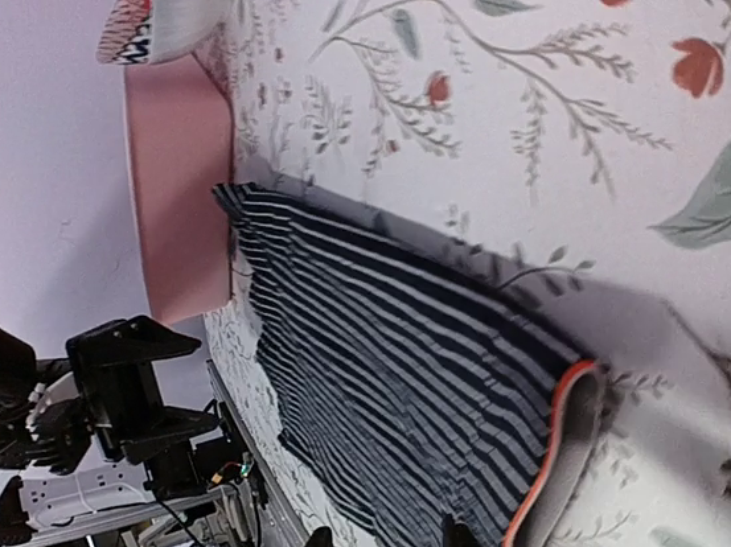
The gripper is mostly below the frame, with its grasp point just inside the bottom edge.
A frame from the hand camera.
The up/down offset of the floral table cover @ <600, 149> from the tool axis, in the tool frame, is 83 mm up.
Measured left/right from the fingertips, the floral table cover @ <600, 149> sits 44 mm right.
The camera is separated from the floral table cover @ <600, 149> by 83 mm.
